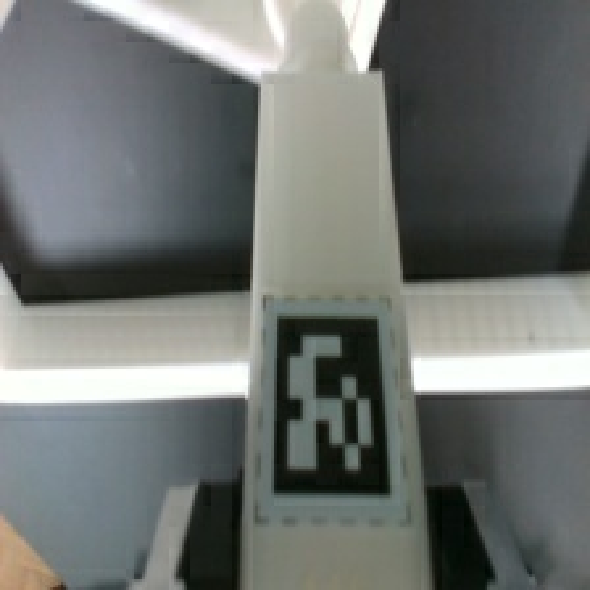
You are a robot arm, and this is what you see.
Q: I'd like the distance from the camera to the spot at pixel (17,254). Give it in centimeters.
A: Approx. 25.8 centimeters
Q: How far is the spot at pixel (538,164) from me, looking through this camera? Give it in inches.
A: Approx. 8.2 inches
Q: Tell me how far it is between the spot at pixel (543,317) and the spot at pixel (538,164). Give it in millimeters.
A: Approx. 52 millimeters
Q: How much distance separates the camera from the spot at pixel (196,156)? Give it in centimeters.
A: Approx. 21.7 centimeters
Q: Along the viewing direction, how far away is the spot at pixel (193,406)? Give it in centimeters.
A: Approx. 32.9 centimeters
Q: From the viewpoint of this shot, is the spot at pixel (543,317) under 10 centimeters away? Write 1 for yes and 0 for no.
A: 0
